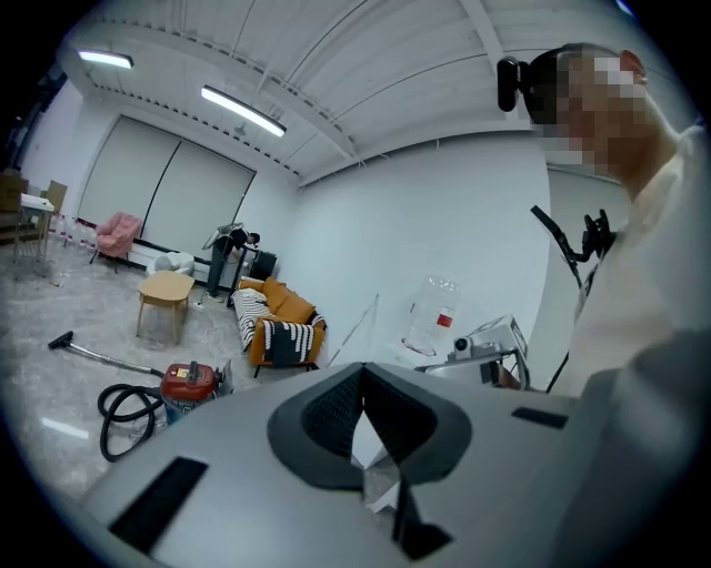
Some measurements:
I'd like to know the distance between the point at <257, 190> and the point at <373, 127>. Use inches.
~103.1 in.
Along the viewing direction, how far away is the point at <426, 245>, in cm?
~123.0 cm.
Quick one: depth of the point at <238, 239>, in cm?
~242.5 cm.
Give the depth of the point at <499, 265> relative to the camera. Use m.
~0.855 m.
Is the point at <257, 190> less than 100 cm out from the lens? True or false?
False.
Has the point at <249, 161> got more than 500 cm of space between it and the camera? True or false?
False.
